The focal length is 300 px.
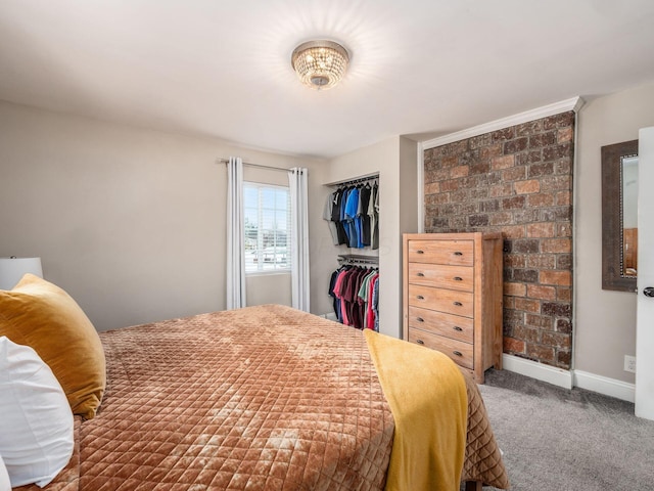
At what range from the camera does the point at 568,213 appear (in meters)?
2.53

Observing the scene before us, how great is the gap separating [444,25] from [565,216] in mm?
1890

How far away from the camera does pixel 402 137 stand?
3.41 meters

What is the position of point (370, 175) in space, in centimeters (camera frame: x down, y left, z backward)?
(-88, -55, -382)

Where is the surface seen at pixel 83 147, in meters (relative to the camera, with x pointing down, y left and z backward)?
(-0.90, 2.24, -2.80)

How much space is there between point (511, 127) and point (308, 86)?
2026 mm

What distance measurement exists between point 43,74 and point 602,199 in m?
4.24

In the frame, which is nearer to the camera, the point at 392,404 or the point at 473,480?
the point at 392,404

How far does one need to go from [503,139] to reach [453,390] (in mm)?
2587

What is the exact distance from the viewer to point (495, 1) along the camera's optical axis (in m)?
1.48

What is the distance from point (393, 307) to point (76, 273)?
316cm

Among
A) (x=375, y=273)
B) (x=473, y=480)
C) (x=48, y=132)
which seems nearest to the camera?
(x=473, y=480)

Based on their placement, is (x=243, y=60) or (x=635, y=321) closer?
(x=243, y=60)

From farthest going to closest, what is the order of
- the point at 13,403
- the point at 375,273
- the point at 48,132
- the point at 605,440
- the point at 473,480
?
the point at 375,273
the point at 48,132
the point at 605,440
the point at 473,480
the point at 13,403

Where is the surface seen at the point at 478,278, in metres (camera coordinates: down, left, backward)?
(0.28, -1.30, -2.60)

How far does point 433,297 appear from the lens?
294 centimetres

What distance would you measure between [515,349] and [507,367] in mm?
204

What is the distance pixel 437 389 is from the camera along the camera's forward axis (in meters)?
1.23

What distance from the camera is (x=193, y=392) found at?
1.21 m

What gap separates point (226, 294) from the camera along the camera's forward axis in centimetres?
361

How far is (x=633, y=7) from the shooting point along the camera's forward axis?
151 centimetres

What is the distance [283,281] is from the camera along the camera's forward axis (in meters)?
4.09

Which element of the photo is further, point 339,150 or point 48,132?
point 339,150
